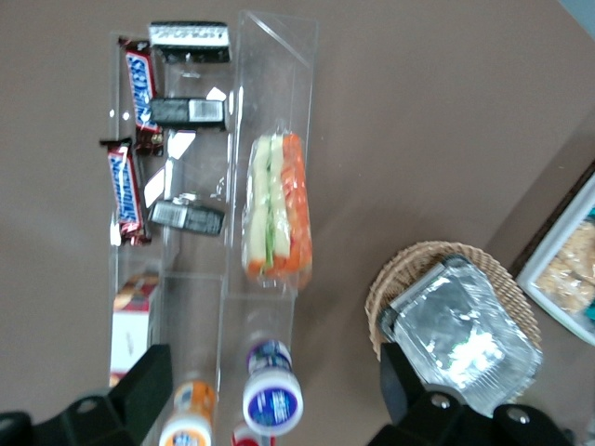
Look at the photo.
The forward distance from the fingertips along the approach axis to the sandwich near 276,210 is 6.1 inches.
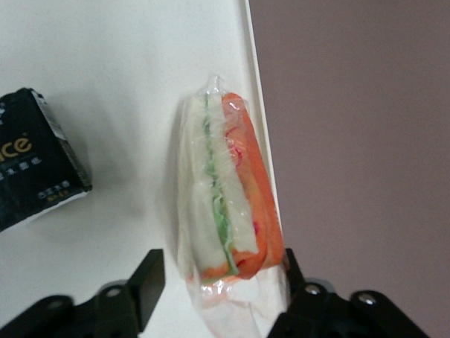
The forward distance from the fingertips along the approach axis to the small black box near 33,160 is 0.9 inches.
